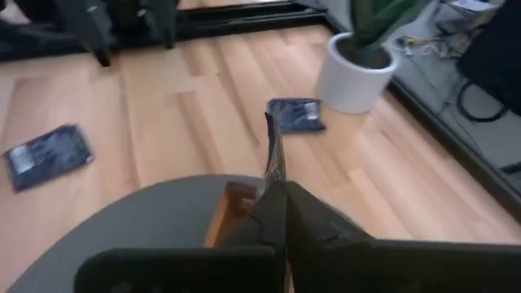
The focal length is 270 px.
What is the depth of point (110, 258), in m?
0.034
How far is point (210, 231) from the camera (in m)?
0.210
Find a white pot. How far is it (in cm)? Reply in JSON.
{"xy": [352, 84], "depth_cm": 34.5}
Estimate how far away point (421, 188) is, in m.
0.316
